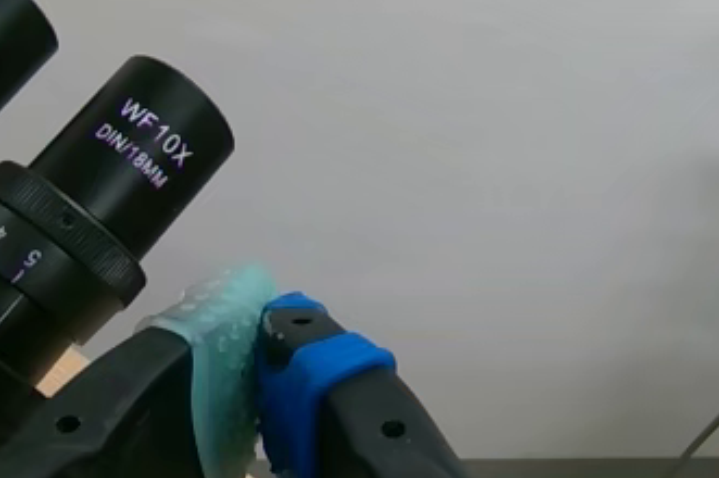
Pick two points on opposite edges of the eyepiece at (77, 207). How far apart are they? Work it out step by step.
Actual size: about 2.9 cm
Edges: (10, 163), (144, 252)
Size in the image = sqrt((144 - 10)^2 + (252 - 163)^2) = 161 px
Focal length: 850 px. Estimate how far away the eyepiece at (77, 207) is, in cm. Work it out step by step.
Depth = focal length * actual size / size in the image = 850 * 2.9 / 161 = 15.3 cm
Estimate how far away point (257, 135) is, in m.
1.074
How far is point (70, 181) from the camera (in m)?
0.154
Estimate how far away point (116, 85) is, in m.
0.165
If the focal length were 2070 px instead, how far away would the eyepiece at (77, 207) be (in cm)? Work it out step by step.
Depth = focal length * actual size / size in the image = 2070 * 2.9 / 161 = 37.3 cm
